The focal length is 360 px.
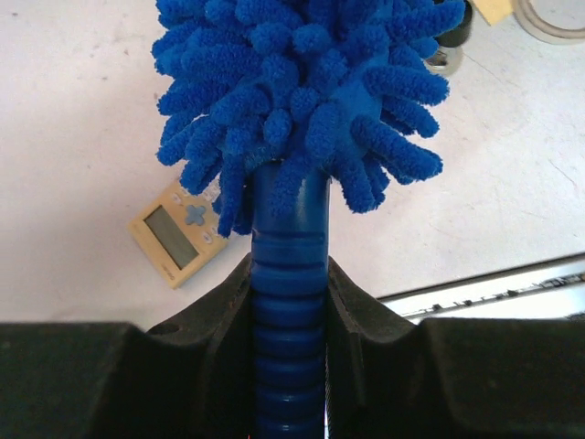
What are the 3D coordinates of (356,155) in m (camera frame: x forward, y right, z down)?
(0.102, 0.018, -0.018)

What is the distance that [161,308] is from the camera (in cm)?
33.1

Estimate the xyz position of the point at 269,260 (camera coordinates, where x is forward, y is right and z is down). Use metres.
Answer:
(0.110, -0.007, 0.012)

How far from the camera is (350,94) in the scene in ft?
0.322

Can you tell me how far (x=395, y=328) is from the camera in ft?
0.243

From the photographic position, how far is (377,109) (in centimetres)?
10.4

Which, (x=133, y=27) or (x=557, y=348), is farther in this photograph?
(x=133, y=27)

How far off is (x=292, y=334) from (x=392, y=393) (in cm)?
5.7

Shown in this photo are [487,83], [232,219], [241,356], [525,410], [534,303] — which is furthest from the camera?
[487,83]

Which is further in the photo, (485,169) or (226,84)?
(485,169)

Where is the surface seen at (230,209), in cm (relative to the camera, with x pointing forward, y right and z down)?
(10.9, -1.9, -0.3)

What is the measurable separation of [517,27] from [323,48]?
317 millimetres

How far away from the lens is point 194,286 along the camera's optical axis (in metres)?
0.328

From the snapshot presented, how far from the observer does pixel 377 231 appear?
0.311 metres

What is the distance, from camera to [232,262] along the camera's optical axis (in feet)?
1.070

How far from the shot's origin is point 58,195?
14.17 inches

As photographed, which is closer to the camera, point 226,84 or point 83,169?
point 226,84

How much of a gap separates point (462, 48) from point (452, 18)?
26.8 cm

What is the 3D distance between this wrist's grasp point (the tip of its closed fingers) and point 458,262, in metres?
0.206

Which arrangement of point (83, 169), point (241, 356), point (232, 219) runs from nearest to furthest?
1. point (241, 356)
2. point (232, 219)
3. point (83, 169)

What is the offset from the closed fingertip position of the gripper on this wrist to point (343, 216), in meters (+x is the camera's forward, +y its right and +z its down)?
(0.168, 0.046, -0.020)

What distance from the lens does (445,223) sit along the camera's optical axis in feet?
0.998

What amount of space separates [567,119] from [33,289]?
0.515 meters

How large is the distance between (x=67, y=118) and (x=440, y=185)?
1.226 ft

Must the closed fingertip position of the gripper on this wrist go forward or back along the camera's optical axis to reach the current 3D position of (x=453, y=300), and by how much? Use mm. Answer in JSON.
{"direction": "forward", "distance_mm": 147}

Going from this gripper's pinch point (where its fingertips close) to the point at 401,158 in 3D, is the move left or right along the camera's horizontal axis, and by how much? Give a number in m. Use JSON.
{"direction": "right", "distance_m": 0.031}

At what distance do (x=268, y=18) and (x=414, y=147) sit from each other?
5.2 centimetres
